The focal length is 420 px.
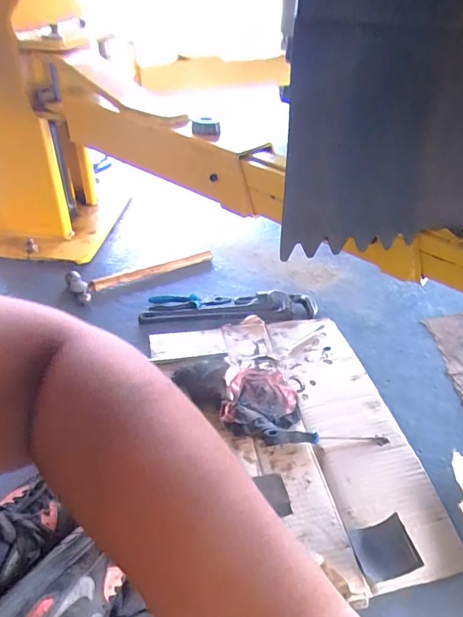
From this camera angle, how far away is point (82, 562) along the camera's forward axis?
1.723 feet

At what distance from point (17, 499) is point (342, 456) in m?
0.52

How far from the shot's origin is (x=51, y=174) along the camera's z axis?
1163mm

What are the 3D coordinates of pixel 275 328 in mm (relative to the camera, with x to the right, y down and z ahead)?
(103, 48, 987)

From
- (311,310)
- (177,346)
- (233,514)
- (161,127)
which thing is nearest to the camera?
(233,514)

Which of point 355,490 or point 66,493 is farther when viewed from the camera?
point 355,490

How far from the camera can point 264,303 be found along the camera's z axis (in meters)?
1.03

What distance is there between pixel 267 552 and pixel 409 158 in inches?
18.80

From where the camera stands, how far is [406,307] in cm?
109.6

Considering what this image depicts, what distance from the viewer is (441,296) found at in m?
1.10

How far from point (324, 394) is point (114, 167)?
1.27 metres

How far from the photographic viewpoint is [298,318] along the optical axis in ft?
3.36

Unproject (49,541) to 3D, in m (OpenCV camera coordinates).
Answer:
(-0.244, 0.313, 0.560)

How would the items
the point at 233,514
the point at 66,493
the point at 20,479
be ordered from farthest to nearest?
the point at 20,479 > the point at 66,493 > the point at 233,514

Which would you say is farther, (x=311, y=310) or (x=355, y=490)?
(x=311, y=310)

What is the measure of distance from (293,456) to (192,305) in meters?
0.46

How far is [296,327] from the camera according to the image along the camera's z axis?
3.262 feet

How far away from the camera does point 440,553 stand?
62.7cm

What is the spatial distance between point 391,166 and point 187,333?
59.4 cm

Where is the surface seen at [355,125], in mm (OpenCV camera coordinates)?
(139, -204, 467)

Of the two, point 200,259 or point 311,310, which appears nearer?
point 311,310

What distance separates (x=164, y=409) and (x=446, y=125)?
483 mm

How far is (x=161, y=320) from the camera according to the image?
3.348 ft
